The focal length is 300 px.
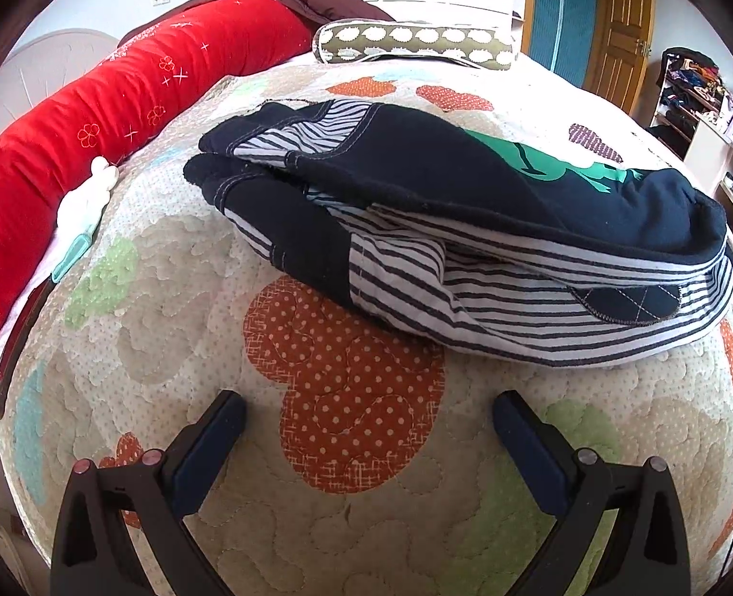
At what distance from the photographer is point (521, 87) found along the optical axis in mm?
327

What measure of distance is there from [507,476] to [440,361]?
0.050 meters

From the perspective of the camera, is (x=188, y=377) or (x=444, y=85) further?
(x=444, y=85)

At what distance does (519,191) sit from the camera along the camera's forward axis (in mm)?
108

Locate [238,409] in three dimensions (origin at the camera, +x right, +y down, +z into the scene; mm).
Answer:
(-46, 39, 93)

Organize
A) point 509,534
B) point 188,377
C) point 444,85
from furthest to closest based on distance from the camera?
1. point 444,85
2. point 188,377
3. point 509,534

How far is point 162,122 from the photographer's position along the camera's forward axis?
0.323 meters

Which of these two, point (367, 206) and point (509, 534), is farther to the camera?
point (367, 206)

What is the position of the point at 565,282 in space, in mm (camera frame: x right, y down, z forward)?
(86, -7, 106)

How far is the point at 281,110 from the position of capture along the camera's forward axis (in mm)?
164

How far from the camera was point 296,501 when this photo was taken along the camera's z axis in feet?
0.260

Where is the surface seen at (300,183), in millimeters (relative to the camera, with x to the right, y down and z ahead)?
(-30, -51, 123)

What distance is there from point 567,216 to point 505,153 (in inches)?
2.70

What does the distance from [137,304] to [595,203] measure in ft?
0.937

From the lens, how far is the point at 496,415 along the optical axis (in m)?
0.089

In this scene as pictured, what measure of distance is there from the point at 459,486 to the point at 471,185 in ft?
0.374

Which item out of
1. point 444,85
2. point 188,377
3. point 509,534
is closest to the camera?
point 509,534

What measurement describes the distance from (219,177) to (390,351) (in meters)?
0.117

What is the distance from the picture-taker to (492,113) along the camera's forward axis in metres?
0.241

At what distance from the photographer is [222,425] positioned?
82 mm

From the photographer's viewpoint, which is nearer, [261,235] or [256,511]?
[256,511]

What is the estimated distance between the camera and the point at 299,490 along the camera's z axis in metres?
0.081

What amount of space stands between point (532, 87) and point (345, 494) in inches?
22.27
